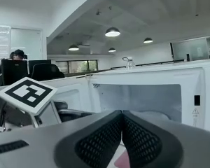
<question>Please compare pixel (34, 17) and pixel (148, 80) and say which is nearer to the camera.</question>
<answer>pixel (148, 80)</answer>
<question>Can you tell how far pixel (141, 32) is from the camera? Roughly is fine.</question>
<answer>511 cm</answer>
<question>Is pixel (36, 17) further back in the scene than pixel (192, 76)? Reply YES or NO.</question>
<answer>YES</answer>
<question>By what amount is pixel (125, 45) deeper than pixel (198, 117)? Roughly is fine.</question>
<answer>559 cm</answer>
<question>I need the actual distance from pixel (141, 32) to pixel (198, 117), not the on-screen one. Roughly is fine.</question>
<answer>602 cm</answer>
